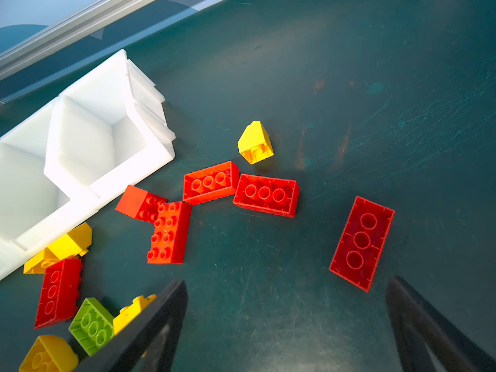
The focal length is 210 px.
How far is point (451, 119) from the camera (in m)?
0.209
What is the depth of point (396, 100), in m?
0.235
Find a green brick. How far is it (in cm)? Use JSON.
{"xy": [92, 326], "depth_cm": 23.2}
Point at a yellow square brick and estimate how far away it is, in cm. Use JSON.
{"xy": [71, 244], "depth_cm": 27.2}
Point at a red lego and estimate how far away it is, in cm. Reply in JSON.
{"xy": [356, 257], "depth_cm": 17.2}
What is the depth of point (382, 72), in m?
0.254
